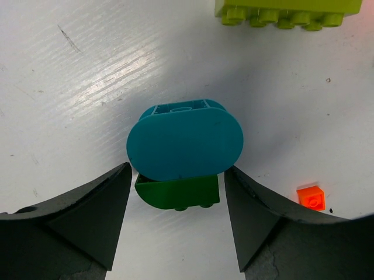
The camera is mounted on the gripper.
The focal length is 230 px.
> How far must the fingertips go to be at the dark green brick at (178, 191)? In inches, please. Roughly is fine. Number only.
1
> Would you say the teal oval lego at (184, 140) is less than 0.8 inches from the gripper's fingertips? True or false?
false
